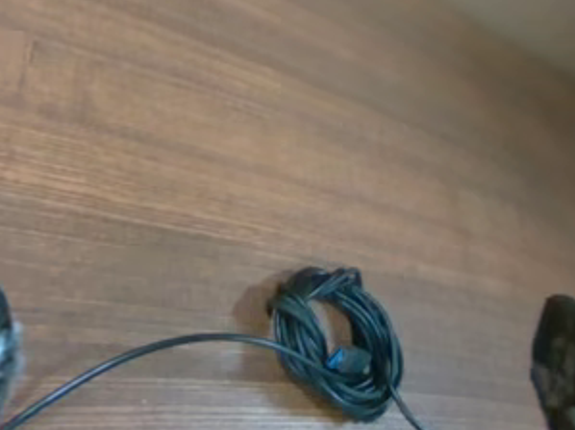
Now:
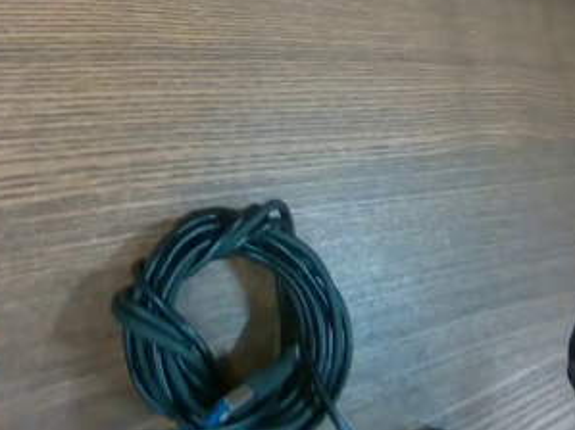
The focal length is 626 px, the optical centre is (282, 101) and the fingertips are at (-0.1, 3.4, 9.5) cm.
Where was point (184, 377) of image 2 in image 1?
[311, 344]
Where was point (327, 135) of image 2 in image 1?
[380, 252]
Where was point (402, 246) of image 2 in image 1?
[426, 335]
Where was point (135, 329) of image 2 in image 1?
[286, 309]
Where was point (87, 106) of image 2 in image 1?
[252, 196]
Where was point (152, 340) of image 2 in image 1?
[295, 316]
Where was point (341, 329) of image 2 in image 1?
[396, 352]
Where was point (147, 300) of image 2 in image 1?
[292, 296]
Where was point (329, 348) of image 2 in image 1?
[390, 357]
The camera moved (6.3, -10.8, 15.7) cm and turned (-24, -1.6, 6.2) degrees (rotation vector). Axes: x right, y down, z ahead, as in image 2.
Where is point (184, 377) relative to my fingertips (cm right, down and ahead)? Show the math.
Match in image 1: (311, 344)
Lens distortion: small
Corrected for the turn = (311, 344) rotated by (24, 1.6, -6.2) degrees = (337, 66)
Shift in y = 66 - 377 = -311 px
Pixels from centre = 66 - 101 = -35 px
Depth = (focal length * move down - pixels from centre * move ahead) / shift = (626 * (-10.8) - (-35) * 15.7) / (-311) = (-6760.8 - (-549.5)) / (-311) = -6211.3 / (-311) = 20.0 cm
Right of the camera = (x - centre x) * depth / focal length = (184 - 282) * 20.0 / 626 = -3.1 cm
Down from the camera = (y - centre y) * depth / focal length = (377 - 101) * 20.0 / 626 = 8.8 cm
Offset = (right, down, depth) - fingertips = (-3.1, 8.8, 20.0) - (-0.1, 3.4, 9.5) = (-3.0, 5.4, 10.5) cm
If I closed now, would that point be between the fingertips? no
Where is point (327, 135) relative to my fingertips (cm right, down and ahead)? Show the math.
Match in image 1: (380, 252)
Lens distortion: small
Corrected for the turn = (380, 252) rotated by (24, 1.6, -6.2) degrees = (399, -26)
Shift in y = -26 - 135 = -161 px
Pixels from centre = -26 - 101 = -127 px
Depth = (focal length * move down - pixels from centre * move ahead) / shift = (626 * (-10.8) - (-127) * 15.7) / (-161) = (-6760.8 - (-1993.9)) / (-161) = -4766.9 / (-161) = 29.6 cm
Right of the camera = (x - centre x) * depth / focal length = (327 - 282) * 29.6 / 626 = 2.1 cm
Down from the camera = (y - centre y) * depth / focal length = (135 - 101) * 29.6 / 626 = 1.6 cm
Offset = (right, down, depth) - fingertips = (2.1, 1.6, 29.6) - (-0.1, 3.4, 9.5) = (2.2, -1.8, 20.1) cm
If I closed now, would that point be between the fingertips? no
